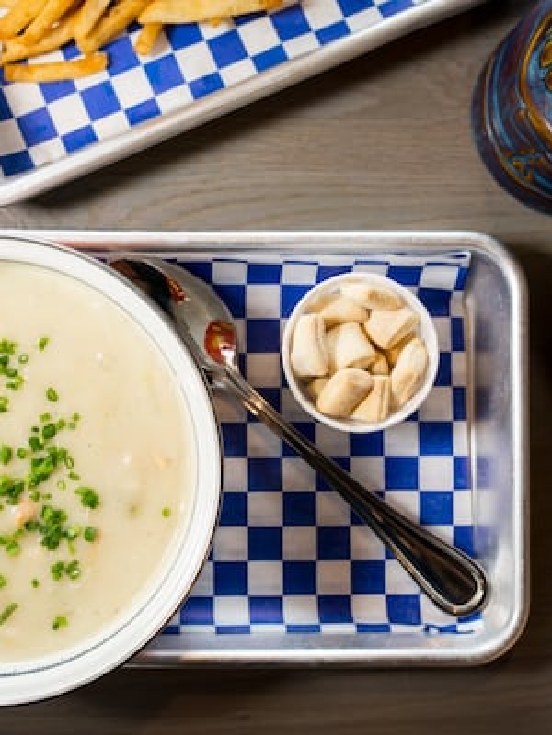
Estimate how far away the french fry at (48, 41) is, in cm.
50.6
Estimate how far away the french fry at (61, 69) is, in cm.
50.7
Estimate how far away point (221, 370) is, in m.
0.483
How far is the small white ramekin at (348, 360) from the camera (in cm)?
48.3
